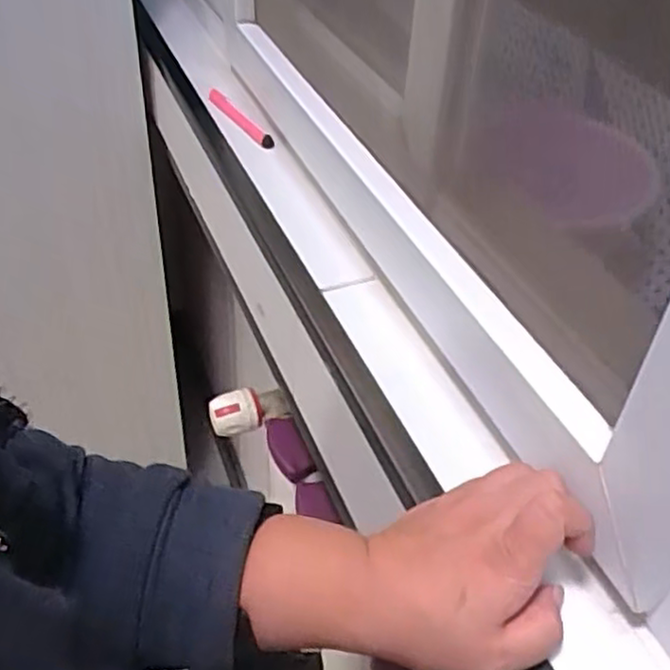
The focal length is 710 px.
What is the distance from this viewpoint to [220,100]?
0.715 m

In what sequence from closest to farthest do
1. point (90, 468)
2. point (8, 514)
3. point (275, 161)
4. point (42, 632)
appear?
1. point (42, 632)
2. point (8, 514)
3. point (90, 468)
4. point (275, 161)

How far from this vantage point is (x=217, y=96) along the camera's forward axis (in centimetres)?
72.0

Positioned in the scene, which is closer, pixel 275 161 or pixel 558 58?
pixel 275 161

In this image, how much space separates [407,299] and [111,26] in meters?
0.519

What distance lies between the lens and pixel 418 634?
31.4 cm

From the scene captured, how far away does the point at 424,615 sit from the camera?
31.5 centimetres

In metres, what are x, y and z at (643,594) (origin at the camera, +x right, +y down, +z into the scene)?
(0.138, 0.116, 0.319)

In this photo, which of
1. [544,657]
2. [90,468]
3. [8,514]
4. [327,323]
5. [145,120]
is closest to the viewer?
[8,514]

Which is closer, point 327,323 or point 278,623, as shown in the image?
point 278,623

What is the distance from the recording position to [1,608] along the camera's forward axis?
0.794ft

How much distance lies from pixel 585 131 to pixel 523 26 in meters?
0.157

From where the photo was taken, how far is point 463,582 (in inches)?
12.45

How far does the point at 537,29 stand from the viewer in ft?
2.590

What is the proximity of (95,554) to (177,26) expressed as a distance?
2.563ft

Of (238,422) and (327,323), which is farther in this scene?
(238,422)

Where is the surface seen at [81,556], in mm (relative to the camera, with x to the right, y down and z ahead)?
(-117, 103, 330)

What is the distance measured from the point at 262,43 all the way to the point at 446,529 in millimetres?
504

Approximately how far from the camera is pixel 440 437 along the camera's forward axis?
466 mm

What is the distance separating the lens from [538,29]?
79.0 centimetres

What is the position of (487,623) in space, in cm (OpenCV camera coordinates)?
(6.6, 12.5, 30.9)

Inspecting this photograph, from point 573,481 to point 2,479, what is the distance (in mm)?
252

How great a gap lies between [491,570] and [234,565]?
0.118 metres
